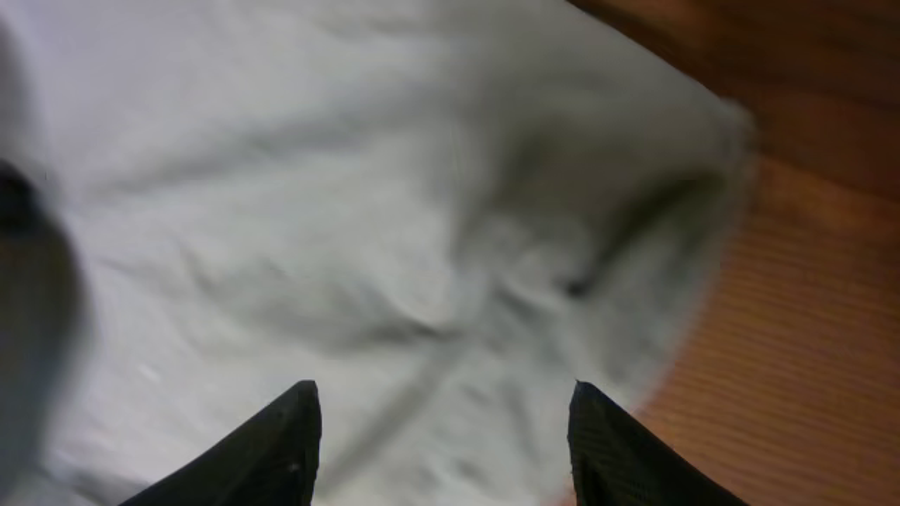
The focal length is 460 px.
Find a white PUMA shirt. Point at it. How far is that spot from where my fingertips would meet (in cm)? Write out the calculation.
Where the fingertips would meet: pixel (444, 418), depth ≈ 9.5 cm
White PUMA shirt: pixel (391, 196), depth ≈ 18.9 cm
Forward = object depth - fingertip depth = 18.9 - 9.5 = 9.4 cm
Right of the fingertips ≈ -2.2 cm
Down from the fingertips ≈ -5.8 cm
Straight-line distance = √(forward² + right² + down²) = √(9.4² + (-2.2)² + (-5.8)²) = 11.3 cm
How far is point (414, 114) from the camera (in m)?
0.184
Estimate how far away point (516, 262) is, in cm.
18.8
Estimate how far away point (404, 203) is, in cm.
18.9
